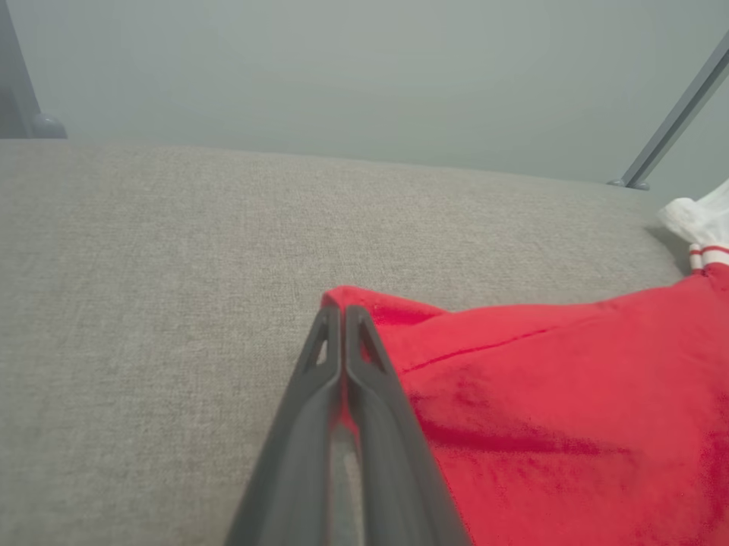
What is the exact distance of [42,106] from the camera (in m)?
0.396

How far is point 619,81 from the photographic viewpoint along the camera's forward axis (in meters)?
0.538

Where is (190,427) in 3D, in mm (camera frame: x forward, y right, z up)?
(123, -58, -52)

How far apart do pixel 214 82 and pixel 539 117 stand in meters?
0.451

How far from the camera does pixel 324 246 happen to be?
8.11 inches

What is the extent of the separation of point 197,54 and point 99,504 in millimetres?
430

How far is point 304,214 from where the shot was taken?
0.744 feet

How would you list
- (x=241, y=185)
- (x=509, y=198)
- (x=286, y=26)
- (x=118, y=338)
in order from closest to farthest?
(x=118, y=338) < (x=241, y=185) < (x=509, y=198) < (x=286, y=26)

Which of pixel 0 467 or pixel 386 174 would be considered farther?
pixel 386 174

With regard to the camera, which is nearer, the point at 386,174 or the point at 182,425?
the point at 182,425

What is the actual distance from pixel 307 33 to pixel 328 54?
0.110ft

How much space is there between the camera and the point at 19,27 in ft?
1.123

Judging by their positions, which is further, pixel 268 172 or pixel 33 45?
pixel 33 45

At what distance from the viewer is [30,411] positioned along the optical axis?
0.378 feet

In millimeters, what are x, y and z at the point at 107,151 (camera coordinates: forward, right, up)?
(234, -170, 80)

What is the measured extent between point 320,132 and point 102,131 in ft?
0.877

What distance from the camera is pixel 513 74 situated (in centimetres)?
49.7

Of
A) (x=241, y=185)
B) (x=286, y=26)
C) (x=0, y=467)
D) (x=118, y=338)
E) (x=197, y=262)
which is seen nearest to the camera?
(x=0, y=467)

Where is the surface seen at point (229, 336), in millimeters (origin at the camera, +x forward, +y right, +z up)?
(151, -55, -26)

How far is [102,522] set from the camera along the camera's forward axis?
0.100 metres

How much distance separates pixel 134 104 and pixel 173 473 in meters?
0.448

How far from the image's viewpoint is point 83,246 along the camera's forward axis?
0.170 m

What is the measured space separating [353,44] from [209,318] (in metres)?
0.392
